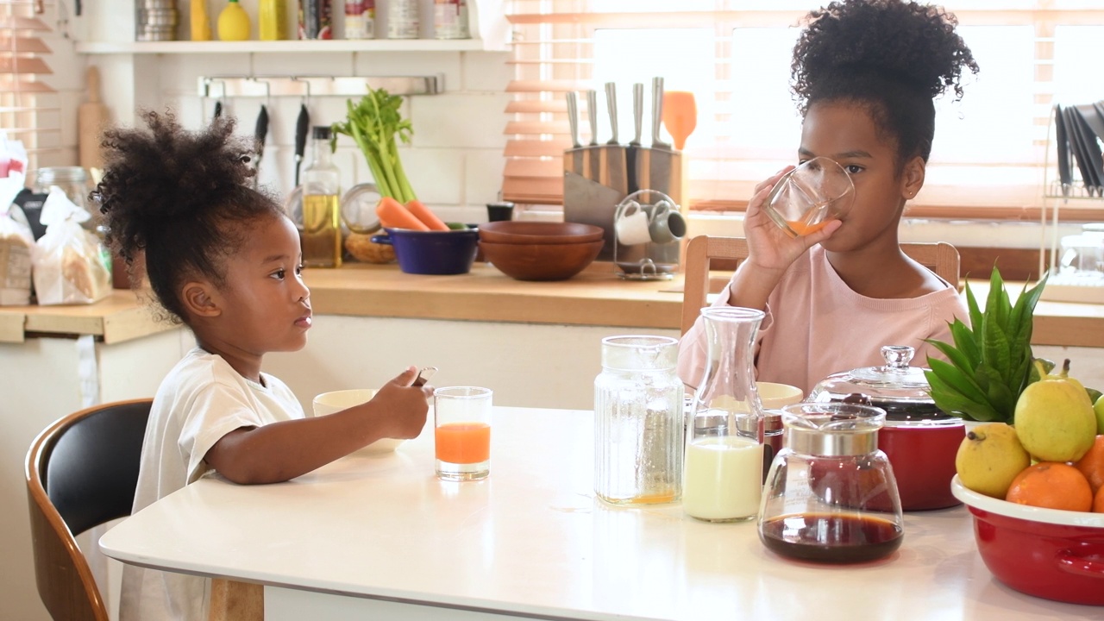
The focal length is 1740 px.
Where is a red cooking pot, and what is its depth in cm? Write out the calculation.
Location: (906, 425)
Edges: (868, 366), (955, 505)
Size in pixels = √((955 - 868)² + (505 - 366)²) = 164 px
Real size ≈ 18.3 cm
Depth = focal length × real size / size in pixels = 1740 × 18.3 / 164 = 194.2 cm
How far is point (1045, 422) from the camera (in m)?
1.703
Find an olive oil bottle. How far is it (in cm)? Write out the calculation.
Location: (322, 205)
Edges: (322, 126), (322, 266)
Size in pixels = 266 - 126 = 140 px
Real size ≈ 31.7 cm
Depth = focal length × real size / size in pixels = 1740 × 31.7 / 140 = 394.0 cm
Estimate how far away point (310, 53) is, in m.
4.167
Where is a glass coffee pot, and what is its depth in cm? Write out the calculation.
Location: (831, 487)
Edges: (831, 404), (831, 561)
Size in pixels = 561 - 404 = 157 px
Real size ≈ 16.1 cm
Depth = focal length × real size / size in pixels = 1740 × 16.1 / 157 = 178.4 cm
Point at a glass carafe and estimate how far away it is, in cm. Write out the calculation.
Location: (726, 423)
Edges: (720, 521), (733, 306)
Size in pixels = √((733 - 720)² + (521 - 306)²) = 215 px
Real size ≈ 23.3 cm
Depth = focal length × real size / size in pixels = 1740 × 23.3 / 215 = 188.6 cm
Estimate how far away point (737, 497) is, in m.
1.885
